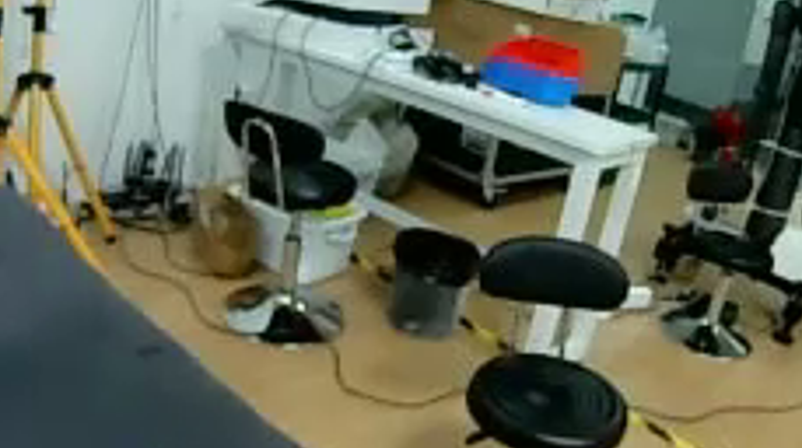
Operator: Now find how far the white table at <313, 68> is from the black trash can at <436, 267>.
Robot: 95.7 cm.
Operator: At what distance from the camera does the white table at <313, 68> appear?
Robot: 260.0 cm.
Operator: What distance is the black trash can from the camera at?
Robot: 213.5 cm.
